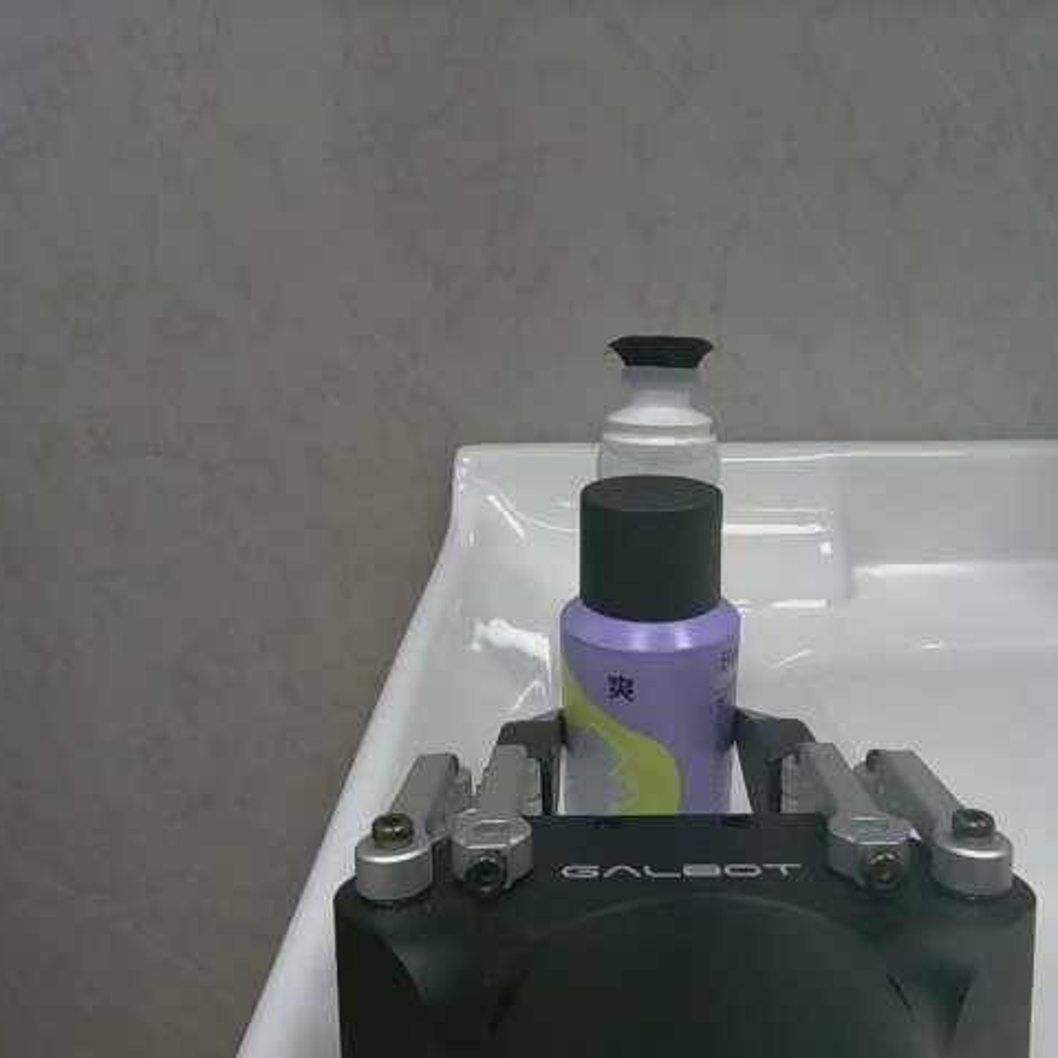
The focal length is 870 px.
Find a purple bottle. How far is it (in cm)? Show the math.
Pixel: (651, 633)
Opposite edges: (563, 644), (737, 644)
Size in pixels = 737 - 563 = 174 px
Physical size ~ 4.2 cm
Depth = focal length * physical size / size in pixels = 870 * 4.2 / 174 = 21.0 cm
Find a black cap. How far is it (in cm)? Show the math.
Pixel: (651, 530)
Opposite edges: (580, 548), (719, 548)
Size in pixels = 719 - 580 = 139 px
Physical size ~ 3.3 cm
Depth = focal length * physical size / size in pixels = 870 * 3.3 / 139 = 20.7 cm
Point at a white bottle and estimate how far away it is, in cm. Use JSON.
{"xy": [655, 435], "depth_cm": 29.2}
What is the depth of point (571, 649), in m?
0.207
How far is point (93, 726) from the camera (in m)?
0.545
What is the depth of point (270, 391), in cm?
48.3
